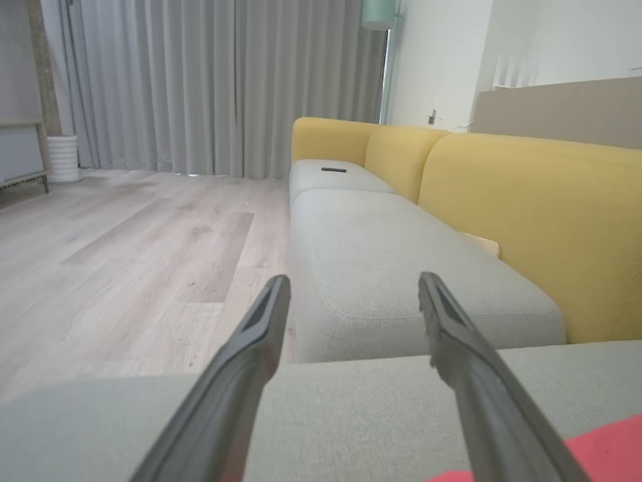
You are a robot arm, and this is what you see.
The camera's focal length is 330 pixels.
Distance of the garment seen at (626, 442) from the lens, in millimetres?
282 millimetres or so.
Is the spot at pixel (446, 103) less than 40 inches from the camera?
nope
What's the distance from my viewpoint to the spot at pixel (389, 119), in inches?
Its depth is about 128.0 inches.
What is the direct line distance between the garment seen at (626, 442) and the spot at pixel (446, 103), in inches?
Best guess: 83.2 inches.
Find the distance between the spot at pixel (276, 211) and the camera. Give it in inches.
Maybe 97.4 inches.
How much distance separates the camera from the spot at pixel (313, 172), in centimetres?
198.9 centimetres or so.
